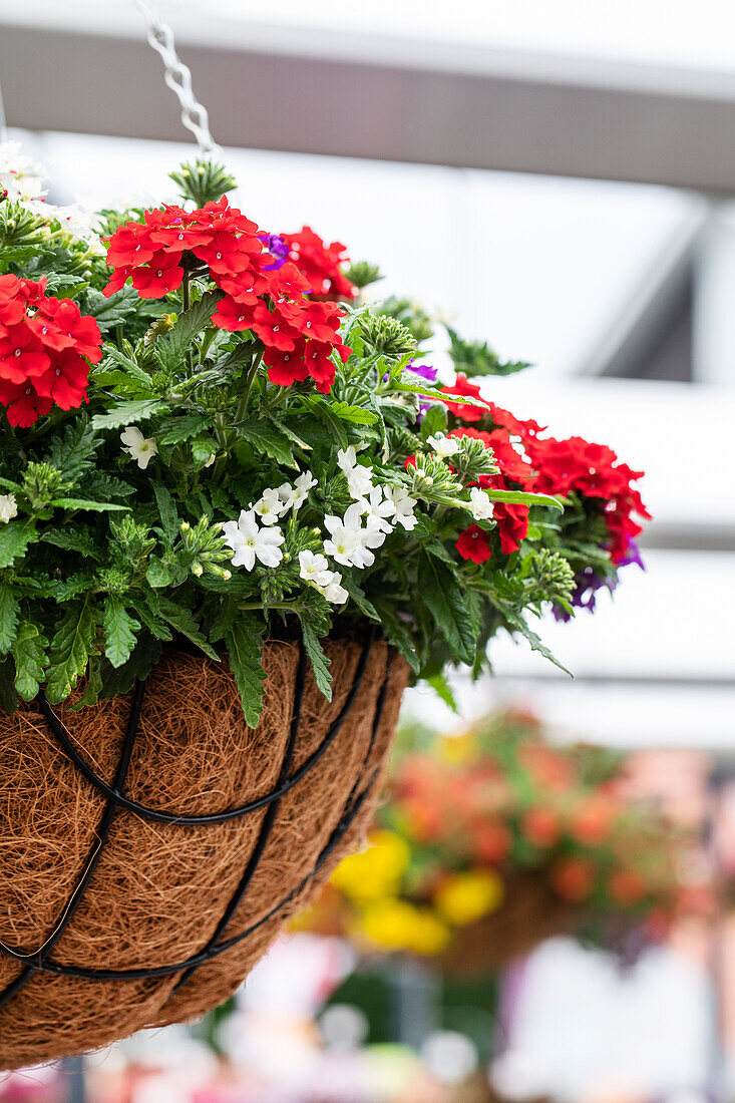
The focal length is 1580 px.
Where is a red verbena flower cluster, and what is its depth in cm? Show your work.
Pixel: (240, 283)
Opposite edges: (127, 223), (346, 357)
Span in pixels = √((346 − 127)² + (357 − 223)²) = 257 px
Real span ≈ 9.7 cm
Depth = focal length × real span / span in pixels = 1580 × 9.7 / 257 = 59.6 cm
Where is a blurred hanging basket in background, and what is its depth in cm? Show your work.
Pixel: (507, 853)
Opposite edges: (336, 870), (690, 837)
Span in pixels = √((690 − 336)² + (870 − 837)²) = 356 px
Real span ≈ 45.6 cm
Depth = focal length × real span / span in pixels = 1580 × 45.6 / 356 = 202.4 cm
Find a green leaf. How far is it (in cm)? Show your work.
Pixel: (248, 664)
Opposite edges: (244, 616), (253, 727)
Span in pixels = √((253 − 244)² + (727 − 616)²) = 111 px
Real span ≈ 4.3 cm
Depth = focal length × real span / span in pixels = 1580 × 4.3 / 111 = 61.2 cm
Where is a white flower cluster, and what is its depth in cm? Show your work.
Pixel: (340, 530)
Opposite edges: (230, 546), (415, 506)
Span in pixels = √((415 − 230)² + (546 − 506)²) = 189 px
Real span ≈ 7.4 cm
Depth = focal length × real span / span in pixels = 1580 × 7.4 / 189 = 61.9 cm
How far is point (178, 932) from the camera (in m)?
0.664
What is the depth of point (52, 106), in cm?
130.6
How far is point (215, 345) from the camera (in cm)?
64.2
